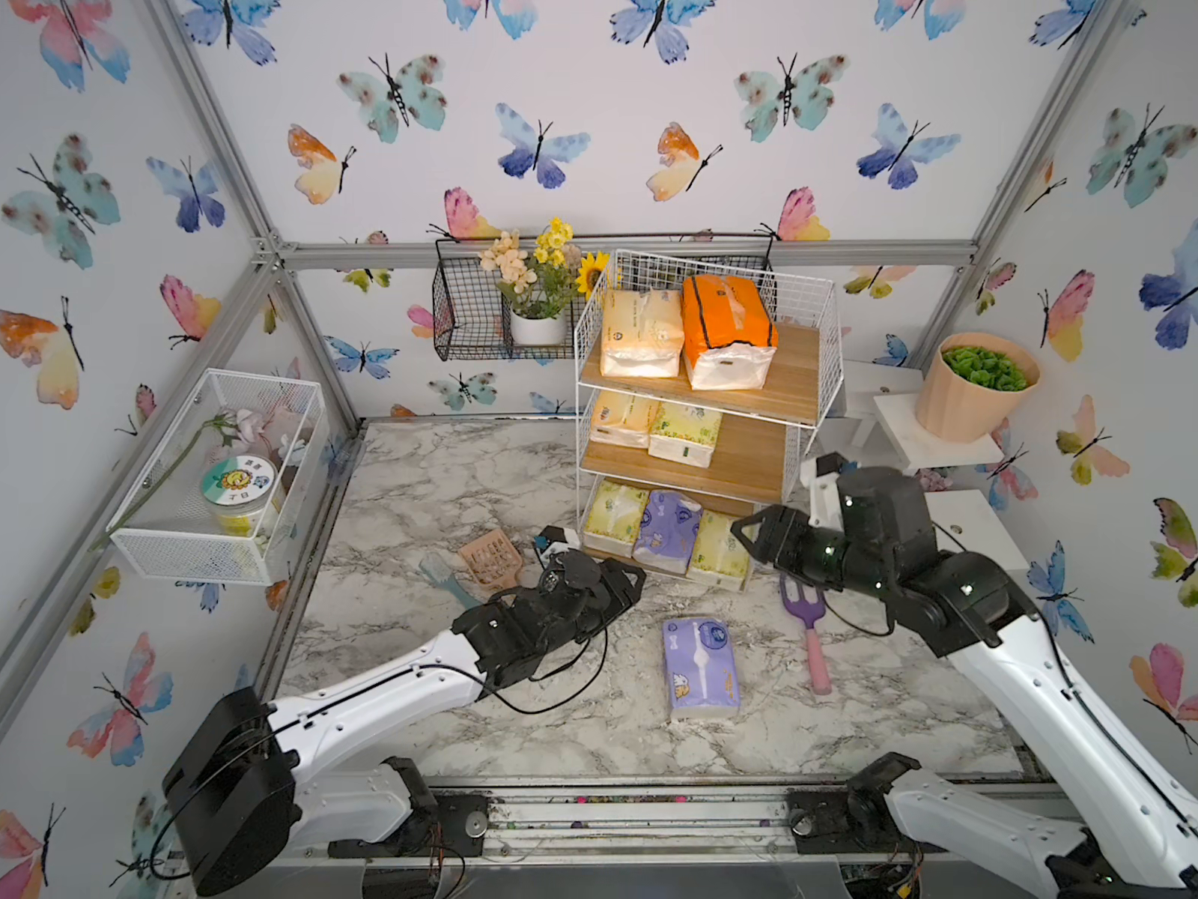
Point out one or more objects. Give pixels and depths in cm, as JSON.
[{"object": "yellow green tissue pack", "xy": [677, 433], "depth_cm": 80.0}, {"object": "orange tissue pack", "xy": [728, 337], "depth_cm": 65.6}, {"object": "artificial pink rose stem", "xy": [241, 427], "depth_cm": 76.5}, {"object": "pink pot green plant", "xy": [973, 385], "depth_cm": 78.8}, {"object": "white pot with flowers", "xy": [546, 273], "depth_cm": 86.7}, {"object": "round green lidded jar", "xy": [236, 489], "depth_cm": 65.8}]
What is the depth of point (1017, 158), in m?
0.843
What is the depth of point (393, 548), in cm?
103.5
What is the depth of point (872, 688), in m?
0.873
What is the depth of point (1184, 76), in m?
0.745
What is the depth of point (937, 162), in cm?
86.1
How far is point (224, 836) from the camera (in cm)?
39.8
